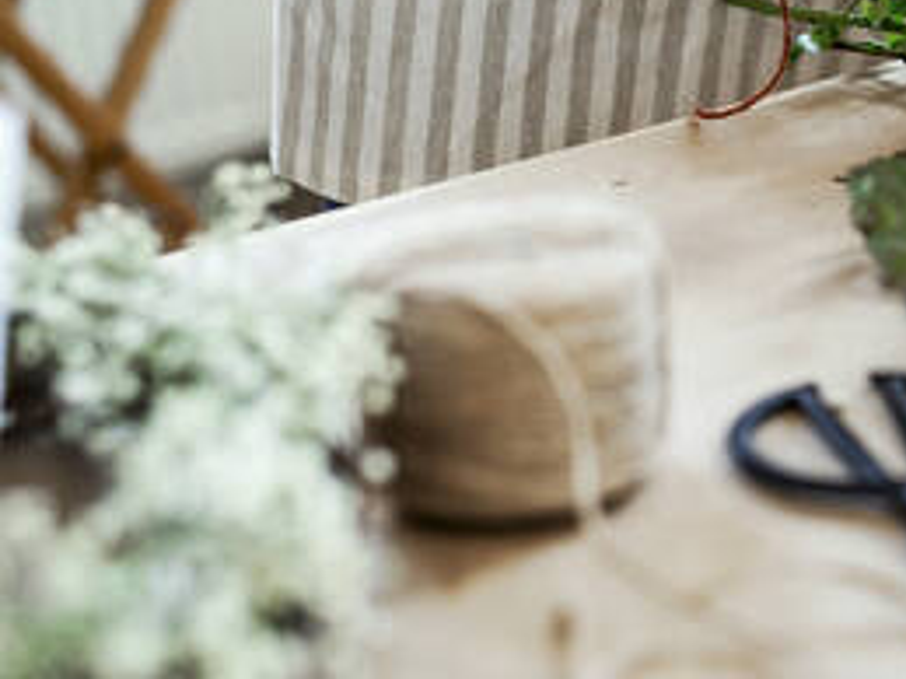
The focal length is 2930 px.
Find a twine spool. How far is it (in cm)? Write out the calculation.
Position in the image: (491, 362)
Edges: (501, 523), (543, 197)
Apparent size = √((543 − 501)² + (523 − 197)²) = 329 px
True size ≈ 10.8 cm
Depth = focal length × true size / apparent size = 2930 × 10.8 / 329 = 96.2 cm
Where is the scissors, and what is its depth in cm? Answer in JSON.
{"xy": [904, 495], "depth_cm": 98.7}
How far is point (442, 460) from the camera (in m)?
0.970
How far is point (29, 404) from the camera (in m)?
1.048
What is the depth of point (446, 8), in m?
1.479
